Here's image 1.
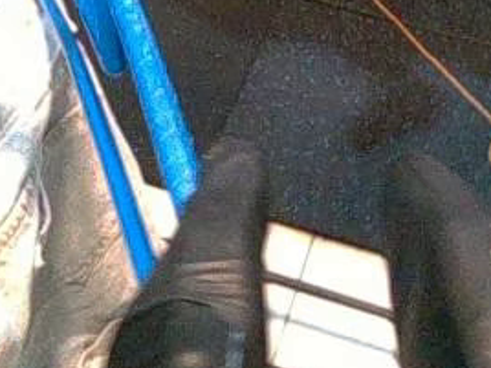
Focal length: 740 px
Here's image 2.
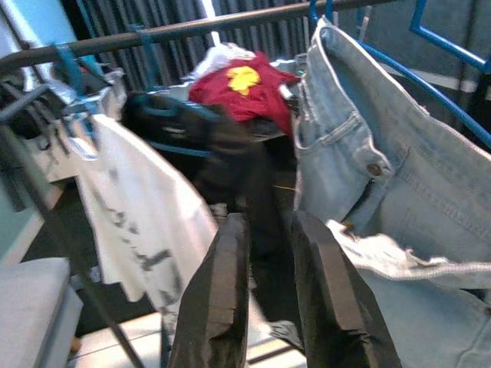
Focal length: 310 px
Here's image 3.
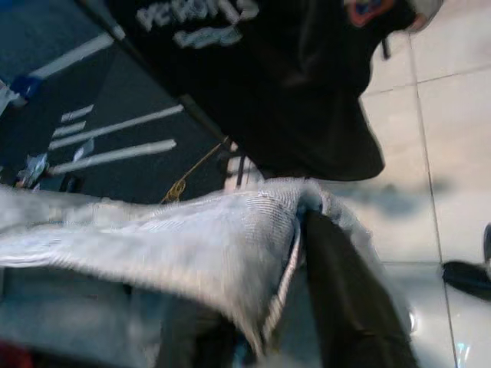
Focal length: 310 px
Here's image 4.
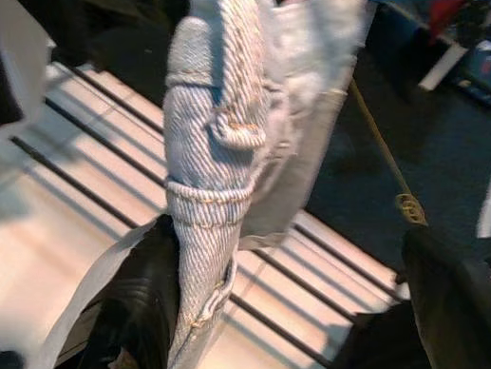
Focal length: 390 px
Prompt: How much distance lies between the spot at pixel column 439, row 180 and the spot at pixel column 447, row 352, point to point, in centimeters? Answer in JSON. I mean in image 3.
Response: {"answer_cm": 42.1}

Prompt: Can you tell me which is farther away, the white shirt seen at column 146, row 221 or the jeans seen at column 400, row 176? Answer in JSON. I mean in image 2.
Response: {"answer": "white shirt"}

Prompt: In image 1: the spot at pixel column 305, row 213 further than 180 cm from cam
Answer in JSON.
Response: {"answer": false}

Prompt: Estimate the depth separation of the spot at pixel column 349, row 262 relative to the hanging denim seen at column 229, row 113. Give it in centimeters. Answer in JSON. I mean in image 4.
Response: {"answer_cm": 86.2}

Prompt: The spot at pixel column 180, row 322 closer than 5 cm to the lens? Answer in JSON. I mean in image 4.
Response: {"answer": false}

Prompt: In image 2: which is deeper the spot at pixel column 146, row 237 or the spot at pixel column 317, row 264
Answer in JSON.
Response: {"answer": "spot at pixel column 146, row 237"}

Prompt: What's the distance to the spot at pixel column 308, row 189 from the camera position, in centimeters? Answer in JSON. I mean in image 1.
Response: {"answer_cm": 108.9}

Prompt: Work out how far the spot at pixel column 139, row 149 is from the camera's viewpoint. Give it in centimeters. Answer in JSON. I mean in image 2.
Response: {"answer_cm": 34.9}

